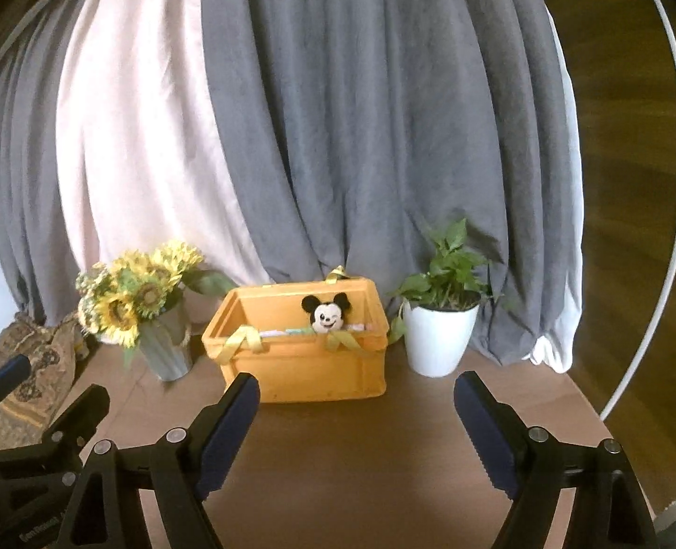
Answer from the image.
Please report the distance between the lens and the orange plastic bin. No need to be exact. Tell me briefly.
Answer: The camera sees the orange plastic bin at a depth of 44 cm.
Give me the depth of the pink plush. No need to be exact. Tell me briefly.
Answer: This photo doesn't show any pink plush.
